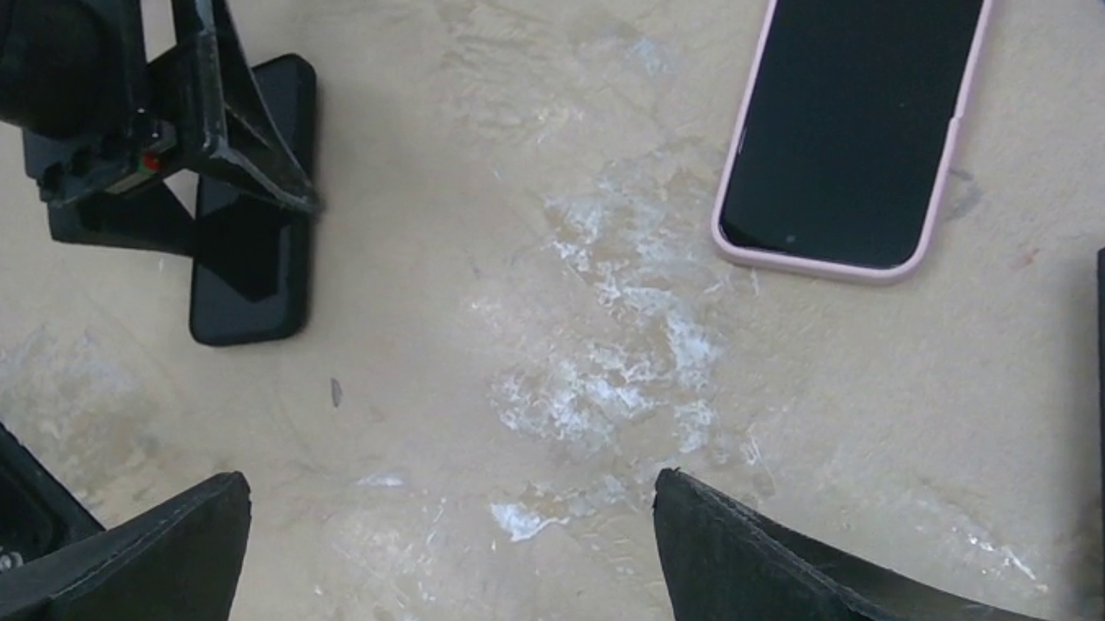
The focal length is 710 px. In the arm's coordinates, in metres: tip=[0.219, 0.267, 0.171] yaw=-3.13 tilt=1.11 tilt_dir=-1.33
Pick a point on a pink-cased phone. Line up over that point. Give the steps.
Pink-cased phone: at (744, 257)
Spot straight below the gripper: (606, 554)
Gap right in the picture ≈ 0.063 m
Gap up in the picture ≈ 0.112 m
Picture right, in the arm's axes = (cos(yaw), sin(yaw)) = (cos(-3.13), sin(-3.13)) = (-1.000, -0.012)
Picture up, in the arm's axes = (-sin(yaw), cos(yaw)) = (0.012, -1.000)
Move = gap right × picture right + gap up × picture up = 0.063 × (-1.000, -0.012) + 0.112 × (0.012, -1.000) = (-0.062, -0.113) m
New position = tip + move = (0.219, 0.267) + (-0.062, -0.113) = (0.157, 0.154) m
Length of the move = √((-0.062)² + (-0.113)²) = 0.129 m
Already lined up (within 0.02 m)? 0.129 ≥ 0.02, so no
